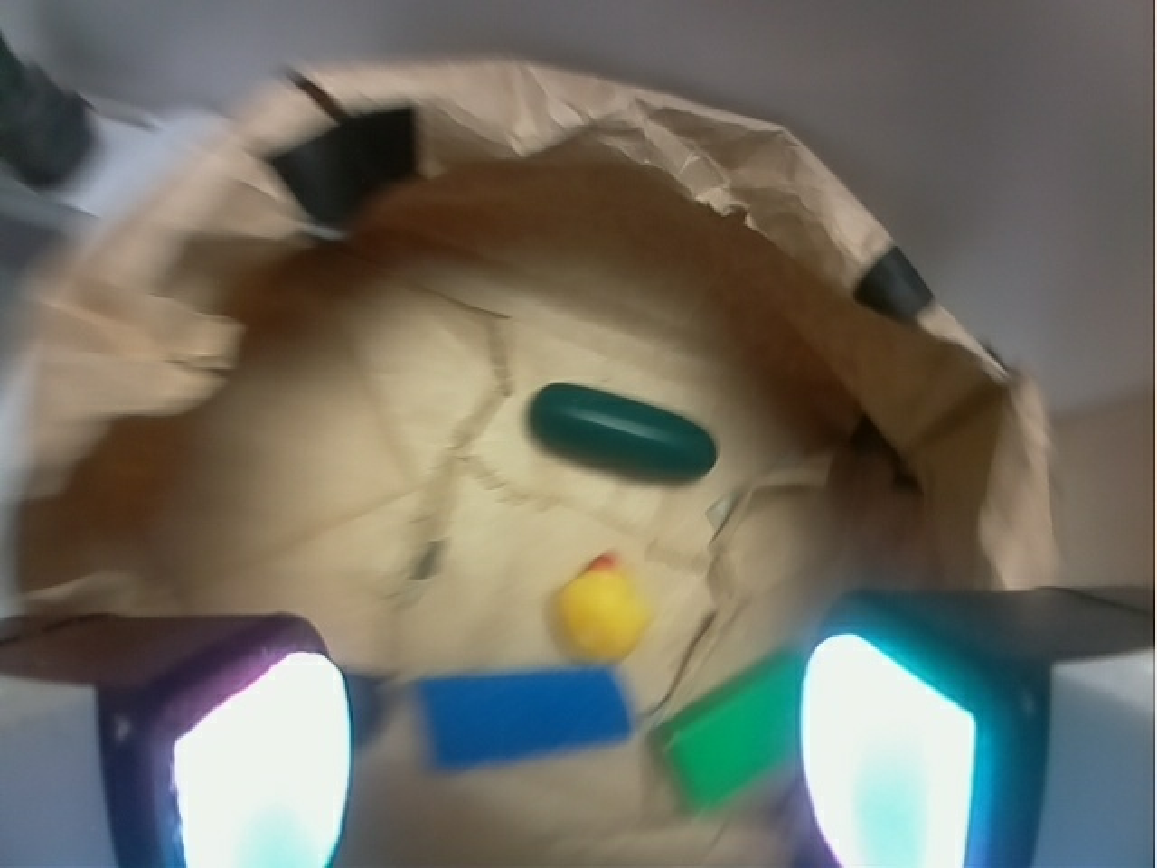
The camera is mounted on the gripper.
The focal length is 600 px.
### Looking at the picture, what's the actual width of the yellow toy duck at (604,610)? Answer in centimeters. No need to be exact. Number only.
3

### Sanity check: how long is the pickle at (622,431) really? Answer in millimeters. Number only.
74

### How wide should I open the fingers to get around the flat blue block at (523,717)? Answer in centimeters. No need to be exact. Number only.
3

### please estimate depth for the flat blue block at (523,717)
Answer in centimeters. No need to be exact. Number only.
20

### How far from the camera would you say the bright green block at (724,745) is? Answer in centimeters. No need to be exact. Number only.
20

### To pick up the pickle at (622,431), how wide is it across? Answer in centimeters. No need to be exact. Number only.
3

